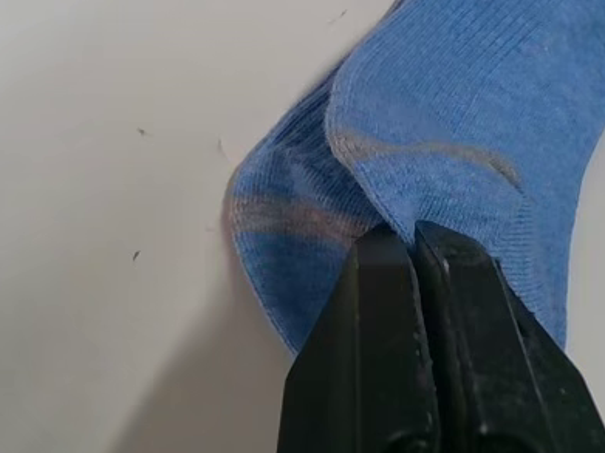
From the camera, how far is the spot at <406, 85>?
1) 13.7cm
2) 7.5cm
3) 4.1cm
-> 1
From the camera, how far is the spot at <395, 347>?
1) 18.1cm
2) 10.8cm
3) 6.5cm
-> 3
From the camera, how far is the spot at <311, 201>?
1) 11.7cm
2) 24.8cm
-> 1
